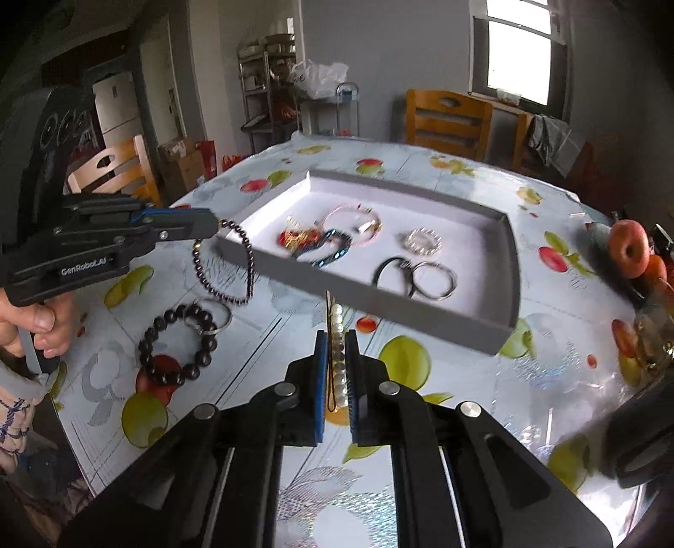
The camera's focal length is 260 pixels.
The point at <152, 403> appears at a camera distance of 6.1 inches.
The distance from the camera to the point at <390, 129> is 47.1 inches.
The camera sees the point at <346, 135> at a depth of 47.3 inches.
The point at <152, 403> and the point at <306, 89> are 51.5 inches apart.
